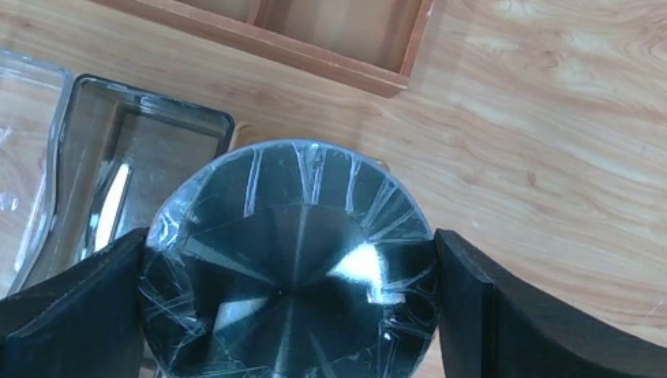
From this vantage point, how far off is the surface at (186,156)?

34.9 cm

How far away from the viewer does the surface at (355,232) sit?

13.2 cm

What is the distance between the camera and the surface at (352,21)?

35.3 cm

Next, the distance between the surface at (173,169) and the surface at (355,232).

23.9 cm

